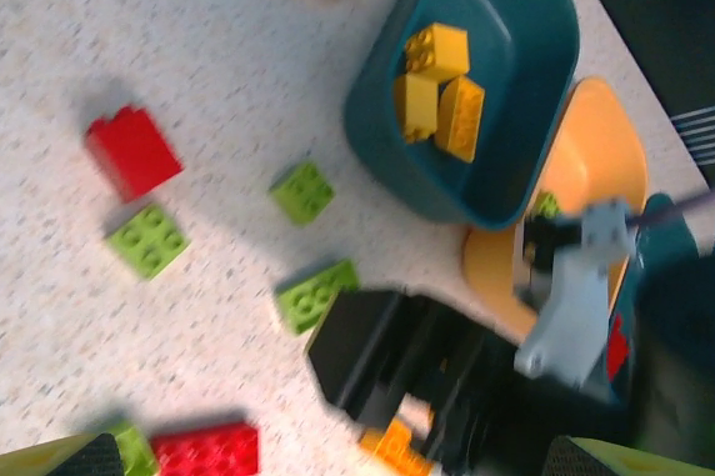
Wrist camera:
The red brick seen at [133, 150] is roughly 38 mm across.
From the lens, the green square seen at [148, 240] is about 267 mm away.
Looking through the camera, the red brick seen at [133, 150] is about 252 mm away.
